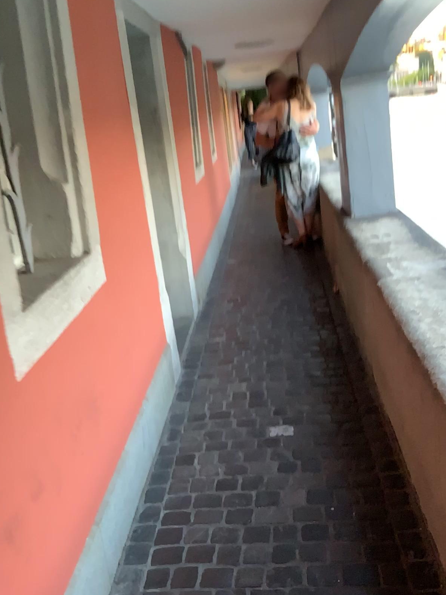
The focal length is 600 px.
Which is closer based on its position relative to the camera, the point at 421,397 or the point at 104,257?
the point at 421,397

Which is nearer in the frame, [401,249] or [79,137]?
[79,137]

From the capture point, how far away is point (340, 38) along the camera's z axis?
329 cm

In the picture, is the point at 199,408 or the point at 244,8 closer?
the point at 199,408

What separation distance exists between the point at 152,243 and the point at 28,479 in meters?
1.79

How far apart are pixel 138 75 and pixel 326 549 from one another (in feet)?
8.74

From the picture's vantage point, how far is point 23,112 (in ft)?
6.25

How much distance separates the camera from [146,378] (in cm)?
268

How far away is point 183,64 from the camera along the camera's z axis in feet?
14.9

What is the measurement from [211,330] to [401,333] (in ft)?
6.69

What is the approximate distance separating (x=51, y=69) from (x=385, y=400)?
182 centimetres

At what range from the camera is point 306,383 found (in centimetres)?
306

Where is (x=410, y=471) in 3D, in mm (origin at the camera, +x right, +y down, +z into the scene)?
(642, 594, 2060)

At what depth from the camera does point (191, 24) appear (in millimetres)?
3856

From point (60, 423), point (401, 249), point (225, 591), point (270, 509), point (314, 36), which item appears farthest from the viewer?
point (314, 36)

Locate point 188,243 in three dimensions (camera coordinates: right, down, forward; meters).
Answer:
(-0.26, -0.40, 4.48)

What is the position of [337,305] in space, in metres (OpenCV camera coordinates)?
(0.79, 0.05, 4.11)

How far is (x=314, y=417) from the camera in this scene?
8.95ft

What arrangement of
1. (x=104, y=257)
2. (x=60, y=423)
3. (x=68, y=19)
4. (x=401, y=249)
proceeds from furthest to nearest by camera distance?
(x=401, y=249) > (x=104, y=257) > (x=68, y=19) > (x=60, y=423)

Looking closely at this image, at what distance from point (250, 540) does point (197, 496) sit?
338mm

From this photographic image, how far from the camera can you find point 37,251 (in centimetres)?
203

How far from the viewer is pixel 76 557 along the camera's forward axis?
1660mm

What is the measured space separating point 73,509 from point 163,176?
2.57 m
